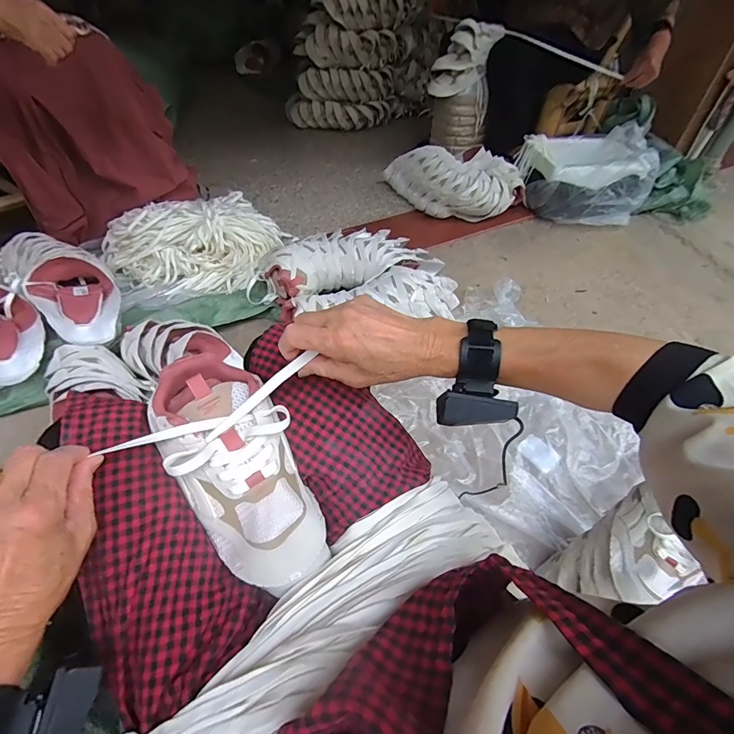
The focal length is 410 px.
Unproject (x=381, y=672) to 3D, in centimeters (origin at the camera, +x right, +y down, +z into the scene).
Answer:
(0.9, 18.7, 24.8)

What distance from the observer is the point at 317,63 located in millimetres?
1618

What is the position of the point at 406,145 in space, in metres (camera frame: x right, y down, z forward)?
(0.180, -1.012, 1.855)

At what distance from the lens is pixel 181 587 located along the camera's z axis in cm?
33.3

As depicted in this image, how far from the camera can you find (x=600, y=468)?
861 mm

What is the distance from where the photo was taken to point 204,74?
204.2 centimetres

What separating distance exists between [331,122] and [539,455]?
163.0 cm

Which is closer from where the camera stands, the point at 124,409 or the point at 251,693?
the point at 251,693

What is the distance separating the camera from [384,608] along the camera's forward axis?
0.303m

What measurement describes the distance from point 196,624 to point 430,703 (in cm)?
19.5

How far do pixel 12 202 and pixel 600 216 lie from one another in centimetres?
167.1

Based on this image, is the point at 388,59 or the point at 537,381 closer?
the point at 537,381

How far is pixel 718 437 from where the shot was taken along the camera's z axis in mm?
267

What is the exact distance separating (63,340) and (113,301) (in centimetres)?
12.9

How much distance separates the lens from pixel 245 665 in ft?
0.980

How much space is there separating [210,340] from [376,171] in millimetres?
1121

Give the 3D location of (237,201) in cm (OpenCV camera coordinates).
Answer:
(-38.8, -49.6, 121.4)

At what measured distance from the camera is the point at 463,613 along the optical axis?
1.043 ft

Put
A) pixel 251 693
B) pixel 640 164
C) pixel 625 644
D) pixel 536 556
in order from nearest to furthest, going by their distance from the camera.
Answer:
pixel 625 644
pixel 251 693
pixel 536 556
pixel 640 164

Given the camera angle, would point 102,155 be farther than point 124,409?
Yes

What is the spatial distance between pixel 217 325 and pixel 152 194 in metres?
0.496

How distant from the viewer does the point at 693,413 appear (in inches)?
11.14

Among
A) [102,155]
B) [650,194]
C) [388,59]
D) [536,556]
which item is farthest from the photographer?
[388,59]
